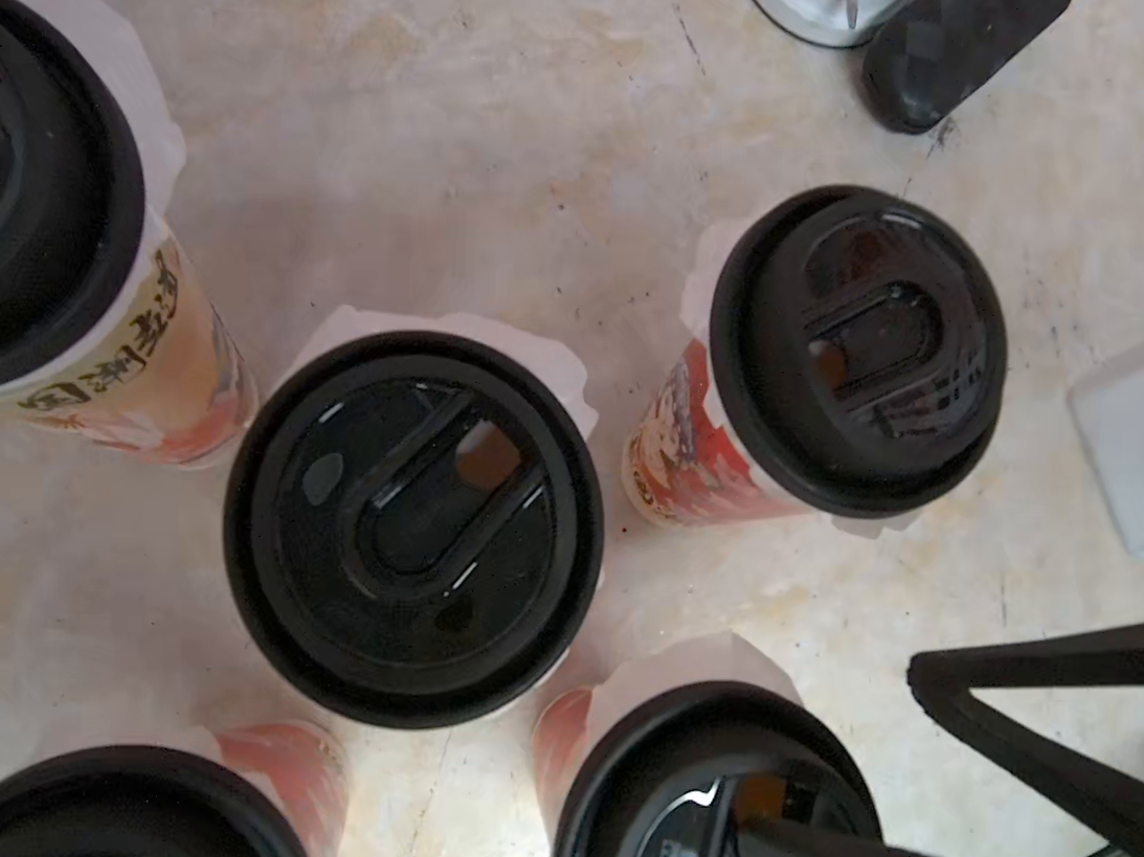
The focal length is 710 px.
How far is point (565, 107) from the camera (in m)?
0.384
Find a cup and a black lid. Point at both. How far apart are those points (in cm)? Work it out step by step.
Cup: pixel (827, 399), depth ≈ 17.5 cm
Black lid: pixel (416, 490), depth ≈ 16.1 cm
Difference across the image ≈ 10.1 cm
Depth difference = 17.5 - 16.1 = 1.4 cm
Distance = sqrt(difference across the image^2 + depth difference^2) = sqrt(10.1^2 + 1.4^2) = 10.2 cm
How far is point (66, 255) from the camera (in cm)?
15.6
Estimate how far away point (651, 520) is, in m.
0.359
